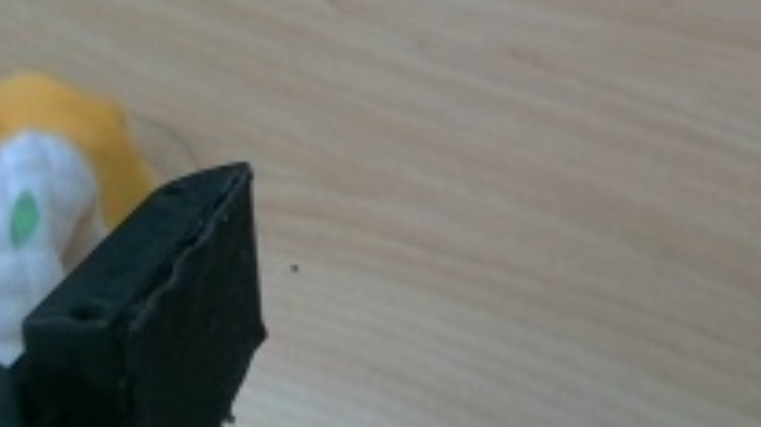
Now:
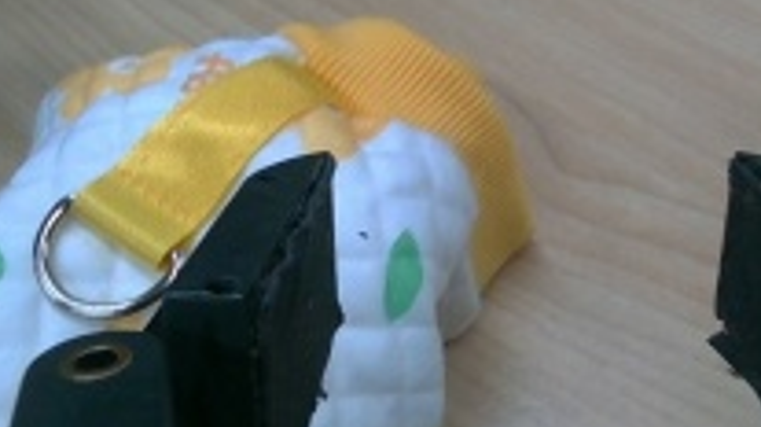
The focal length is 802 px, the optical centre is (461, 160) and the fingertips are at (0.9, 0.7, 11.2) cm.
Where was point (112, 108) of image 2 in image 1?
out of view
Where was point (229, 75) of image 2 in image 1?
out of view
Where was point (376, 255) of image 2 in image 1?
[1, 207]
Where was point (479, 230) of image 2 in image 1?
[101, 195]
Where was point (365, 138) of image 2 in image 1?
[2, 140]
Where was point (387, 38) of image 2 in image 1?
[35, 83]
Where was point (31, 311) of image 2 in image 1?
out of view
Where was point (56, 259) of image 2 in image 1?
out of view
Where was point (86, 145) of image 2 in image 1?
out of view
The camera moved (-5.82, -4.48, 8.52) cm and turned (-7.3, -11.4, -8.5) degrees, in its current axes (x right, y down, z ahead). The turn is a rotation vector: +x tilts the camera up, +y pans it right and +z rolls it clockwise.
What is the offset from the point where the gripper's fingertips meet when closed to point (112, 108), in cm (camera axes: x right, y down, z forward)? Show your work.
Same point in image 1: out of view, so can't triangulate
Depth by eye ≈ 15.0 cm
Right of the camera = (x - centre x) × depth / focal length = (112 - 461) × 15.0 / 802 = -6.5 cm
Down from the camera = (y - centre y) × depth / focal length = (108 - 160) × 15.0 / 802 = -1.0 cm
From the fingertips = (right, down, depth) - fingertips = (-6.5, -1.0, 15.0) - (0.9, 0.7, 11.2) = (-7.4, -1.7, 3.8) cm
Is that point where the fingertips would close? no
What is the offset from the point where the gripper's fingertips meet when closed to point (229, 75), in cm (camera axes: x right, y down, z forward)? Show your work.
Same point in image 1: out of view, so can't triangulate
Depth by eye ≈ 15.1 cm
Right of the camera = (x - centre x) × depth / focal length = (229 - 461) × 15.1 / 802 = -4.4 cm
Down from the camera = (y - centre y) × depth / focal length = (75 - 160) × 15.1 / 802 = -1.6 cm
From the fingertips = (right, down, depth) - fingertips = (-4.4, -1.6, 15.1) - (0.9, 0.7, 11.2) = (-5.3, -2.3, 3.9) cm
Is that point where the fingertips would close? no
